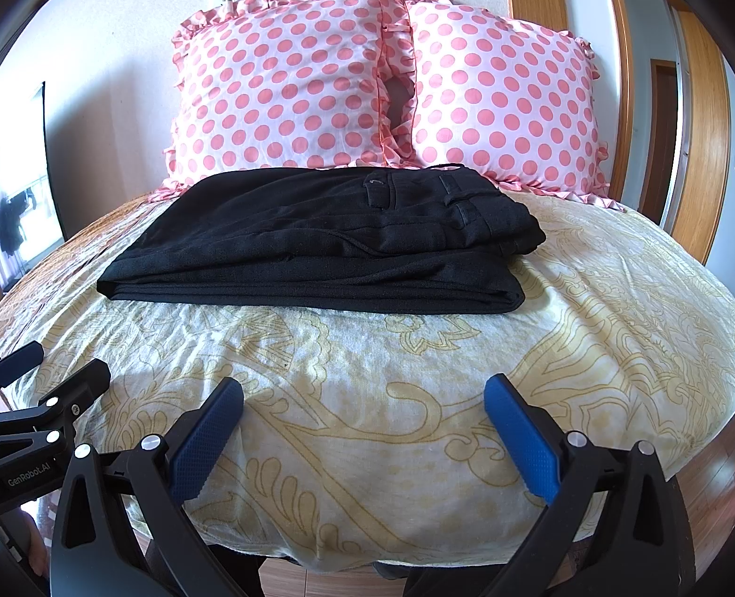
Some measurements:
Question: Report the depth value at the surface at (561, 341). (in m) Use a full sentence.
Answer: The range from the camera to the surface at (561, 341) is 0.133m.

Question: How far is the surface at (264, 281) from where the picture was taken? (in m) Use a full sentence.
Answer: The camera is separated from the surface at (264, 281) by 0.167m.

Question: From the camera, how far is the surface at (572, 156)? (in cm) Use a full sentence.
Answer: Relative to the camera, the surface at (572, 156) sits at a depth of 38.2cm.

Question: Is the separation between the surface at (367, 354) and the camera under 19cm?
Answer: yep

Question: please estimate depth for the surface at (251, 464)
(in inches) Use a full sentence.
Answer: The surface at (251, 464) is at a depth of 3.4in.

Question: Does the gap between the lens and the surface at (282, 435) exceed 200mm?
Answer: nope

